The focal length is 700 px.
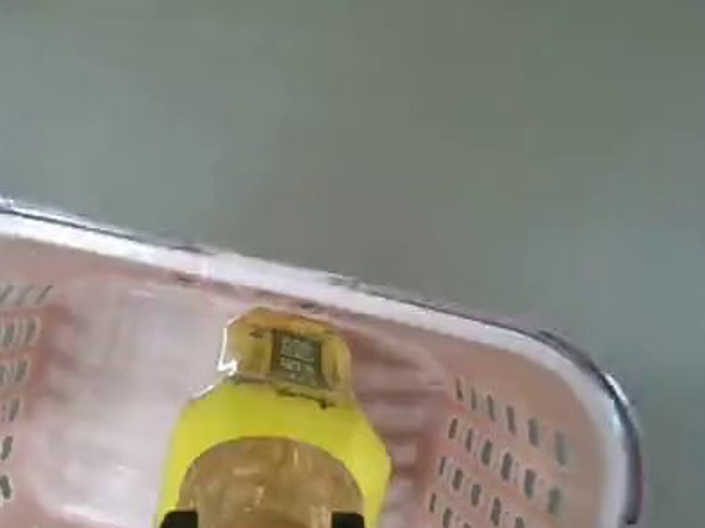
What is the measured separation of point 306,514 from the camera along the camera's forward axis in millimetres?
152

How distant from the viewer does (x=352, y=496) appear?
0.17m

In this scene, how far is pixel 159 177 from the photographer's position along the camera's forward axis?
0.40 metres

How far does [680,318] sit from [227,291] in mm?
275

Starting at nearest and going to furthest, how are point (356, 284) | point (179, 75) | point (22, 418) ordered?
point (356, 284), point (22, 418), point (179, 75)

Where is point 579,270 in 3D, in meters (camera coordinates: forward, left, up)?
(0.427, -0.135, -0.005)

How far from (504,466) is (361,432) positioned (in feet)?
0.51

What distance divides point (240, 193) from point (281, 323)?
122mm

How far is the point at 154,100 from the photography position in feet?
1.30

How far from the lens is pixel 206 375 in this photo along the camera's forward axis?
0.40 m

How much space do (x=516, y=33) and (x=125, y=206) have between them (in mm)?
248

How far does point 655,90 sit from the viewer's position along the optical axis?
16.99 inches

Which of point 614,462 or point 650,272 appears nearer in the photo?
point 614,462

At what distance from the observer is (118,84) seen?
1.297ft

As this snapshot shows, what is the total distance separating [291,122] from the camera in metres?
0.41

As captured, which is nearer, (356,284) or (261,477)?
(261,477)

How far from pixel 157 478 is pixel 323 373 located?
212 mm

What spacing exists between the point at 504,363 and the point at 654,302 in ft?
0.67

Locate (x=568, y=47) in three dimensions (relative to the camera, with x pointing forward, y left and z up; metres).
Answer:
(0.425, -0.125, 0.126)

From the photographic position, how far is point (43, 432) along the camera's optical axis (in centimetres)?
38.3

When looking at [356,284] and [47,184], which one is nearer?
[356,284]

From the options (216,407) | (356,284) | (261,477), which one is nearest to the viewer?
(261,477)

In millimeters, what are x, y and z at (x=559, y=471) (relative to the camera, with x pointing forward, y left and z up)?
(275, -82, -83)
